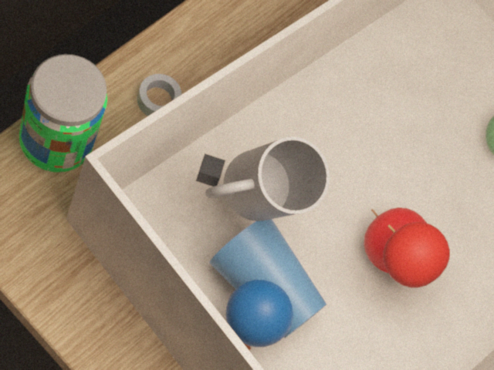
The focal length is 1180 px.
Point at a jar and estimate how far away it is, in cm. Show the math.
Location: (62, 112)
Edges: (24, 105), (101, 121)
Apparent size = √((101 − 24)² + (121 − 105)²) = 79 px
True size ≈ 7.7 cm
Distance from the camera = focal length × true size / apparent size = 1180 × 7.7 / 79 = 115.0 cm
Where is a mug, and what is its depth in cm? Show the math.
Location: (282, 179)
Edges: (256, 148), (278, 216)
Apparent size = √((278 − 256)² + (216 − 148)²) = 71 px
True size ≈ 7.1 cm
Distance from the camera = focal length × true size / apparent size = 1180 × 7.1 / 71 = 118.0 cm
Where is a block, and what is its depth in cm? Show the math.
Location: (210, 170)
Edges: (206, 183), (215, 157)
Apparent size = √((215 − 206)² + (183 − 157)²) = 28 px
True size ≈ 2.7 cm
Distance from the camera = focal length × true size / apparent size = 1180 × 2.7 / 28 = 113.8 cm
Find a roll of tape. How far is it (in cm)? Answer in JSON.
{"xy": [156, 82], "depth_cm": 131.3}
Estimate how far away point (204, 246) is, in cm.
126.5
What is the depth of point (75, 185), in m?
1.258
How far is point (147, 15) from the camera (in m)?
2.139
